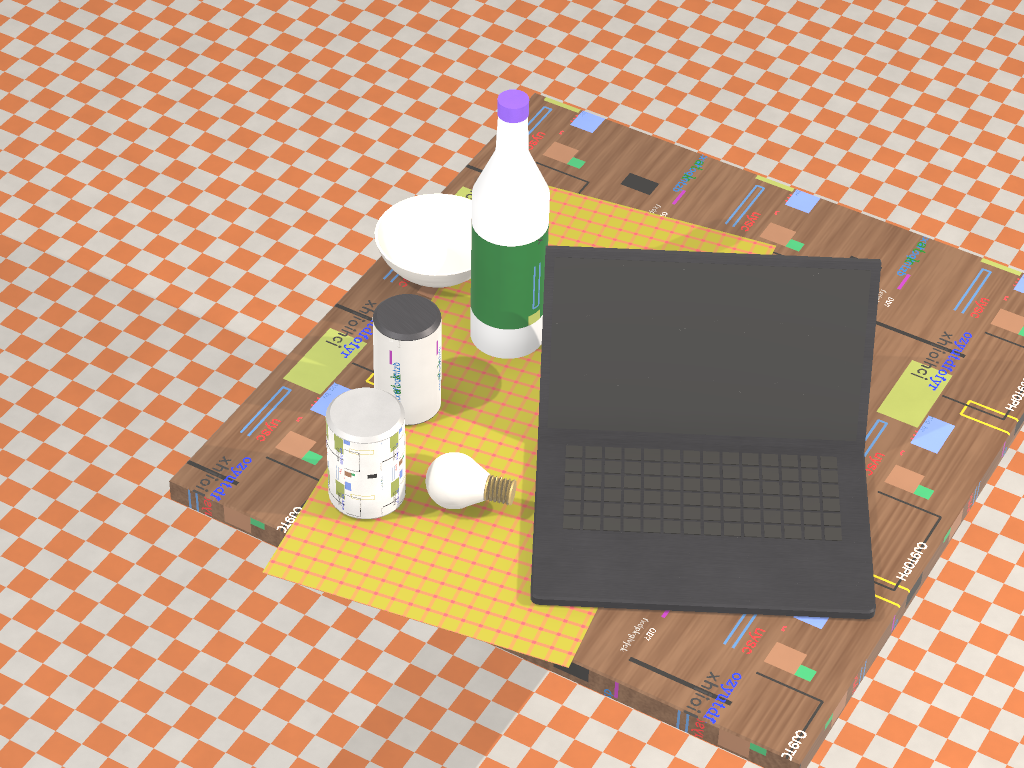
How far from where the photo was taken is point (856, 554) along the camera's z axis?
255.4 centimetres

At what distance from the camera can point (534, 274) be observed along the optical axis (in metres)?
2.690

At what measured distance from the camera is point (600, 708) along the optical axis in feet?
10.591

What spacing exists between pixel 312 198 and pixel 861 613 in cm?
159.2

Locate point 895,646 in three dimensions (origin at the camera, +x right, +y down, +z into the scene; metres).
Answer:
(0.466, 0.319, 3.308)

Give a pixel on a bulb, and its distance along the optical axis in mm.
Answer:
(465, 483), 2568 mm

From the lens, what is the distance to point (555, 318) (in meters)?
2.612

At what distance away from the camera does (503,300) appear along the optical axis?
270.2 cm

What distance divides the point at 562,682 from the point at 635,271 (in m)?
0.812

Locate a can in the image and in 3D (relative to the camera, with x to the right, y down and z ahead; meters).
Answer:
[366, 453], at (-0.135, 0.064, 2.524)

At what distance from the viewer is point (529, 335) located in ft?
9.001

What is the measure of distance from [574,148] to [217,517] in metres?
0.649

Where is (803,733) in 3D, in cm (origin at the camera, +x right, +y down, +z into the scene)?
(25.8, 31.0, 241.4)

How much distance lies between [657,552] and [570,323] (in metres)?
0.239

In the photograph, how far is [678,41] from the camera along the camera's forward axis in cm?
418.5

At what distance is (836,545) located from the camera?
2562 mm

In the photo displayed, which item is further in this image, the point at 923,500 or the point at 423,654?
the point at 423,654

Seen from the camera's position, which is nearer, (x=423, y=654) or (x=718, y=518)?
(x=718, y=518)
